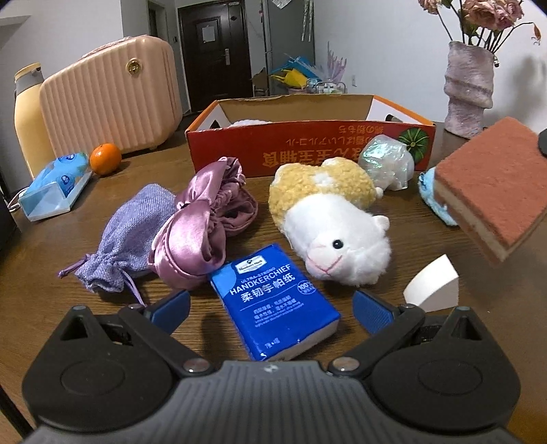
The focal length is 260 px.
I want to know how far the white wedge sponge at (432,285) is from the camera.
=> roughly 5.3 inches
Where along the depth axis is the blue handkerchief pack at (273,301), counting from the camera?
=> roughly 5.5 inches
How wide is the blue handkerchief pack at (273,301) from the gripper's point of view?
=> roughly 2.0 inches
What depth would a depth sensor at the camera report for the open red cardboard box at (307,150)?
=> roughly 11.6 inches
